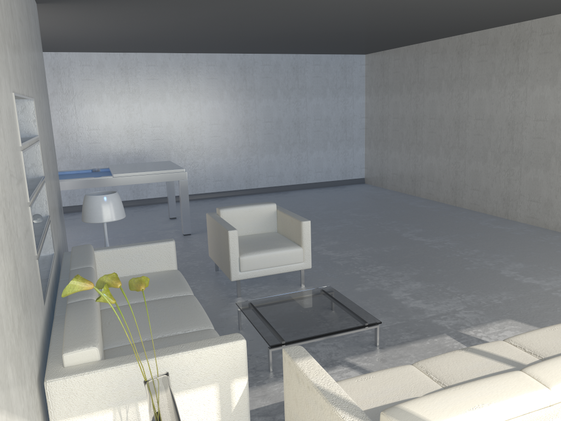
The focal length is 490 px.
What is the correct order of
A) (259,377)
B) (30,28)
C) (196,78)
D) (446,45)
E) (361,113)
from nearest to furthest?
(259,377), (30,28), (446,45), (196,78), (361,113)

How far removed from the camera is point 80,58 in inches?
297

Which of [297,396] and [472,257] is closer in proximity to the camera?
[297,396]

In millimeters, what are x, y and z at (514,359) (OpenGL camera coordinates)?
(1098, -699, -2284)

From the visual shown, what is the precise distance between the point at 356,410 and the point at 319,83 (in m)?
8.11

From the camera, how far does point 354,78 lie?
30.7 ft

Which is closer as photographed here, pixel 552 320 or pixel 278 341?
pixel 278 341

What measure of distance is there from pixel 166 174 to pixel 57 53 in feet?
10.3

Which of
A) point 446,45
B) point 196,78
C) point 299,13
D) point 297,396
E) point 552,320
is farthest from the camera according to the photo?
point 196,78

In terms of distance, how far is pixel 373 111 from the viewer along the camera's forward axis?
9.26m

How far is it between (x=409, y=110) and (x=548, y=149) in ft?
9.15

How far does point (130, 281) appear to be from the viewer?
6.29 ft

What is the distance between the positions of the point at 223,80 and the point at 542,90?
4943 millimetres

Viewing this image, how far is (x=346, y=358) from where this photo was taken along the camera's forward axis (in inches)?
122

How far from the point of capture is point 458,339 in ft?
10.8

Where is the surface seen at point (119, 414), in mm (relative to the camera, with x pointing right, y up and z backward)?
(-650, -822, -1963)

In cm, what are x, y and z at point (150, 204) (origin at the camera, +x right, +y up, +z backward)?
(-222, 10, -834)

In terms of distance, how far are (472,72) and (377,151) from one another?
272cm

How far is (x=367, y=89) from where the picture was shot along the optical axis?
9.37 meters

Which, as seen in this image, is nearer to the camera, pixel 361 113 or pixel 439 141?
pixel 439 141

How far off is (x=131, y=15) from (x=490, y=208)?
5.19 m

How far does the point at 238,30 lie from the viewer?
5.91 metres

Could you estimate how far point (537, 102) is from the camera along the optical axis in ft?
19.4
